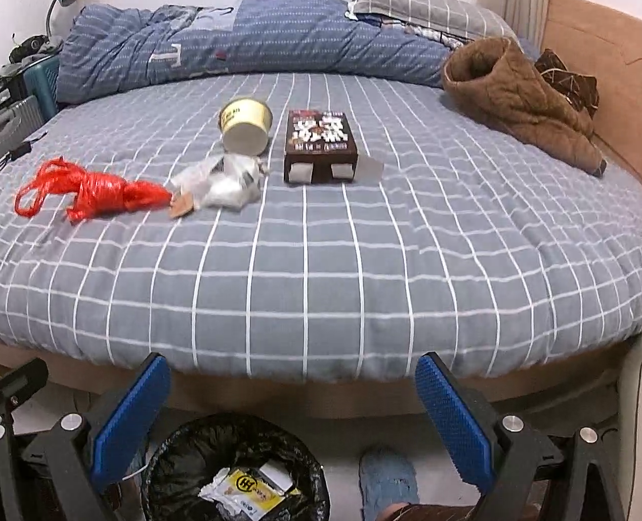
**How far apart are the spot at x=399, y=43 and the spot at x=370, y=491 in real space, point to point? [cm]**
121.8 cm

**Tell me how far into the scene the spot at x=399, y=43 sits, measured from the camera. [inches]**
31.9 in

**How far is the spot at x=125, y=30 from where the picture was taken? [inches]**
28.8 in

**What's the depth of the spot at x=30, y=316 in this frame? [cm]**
24.3 cm

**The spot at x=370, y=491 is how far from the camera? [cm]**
49.6 cm

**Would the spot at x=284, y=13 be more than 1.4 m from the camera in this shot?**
no

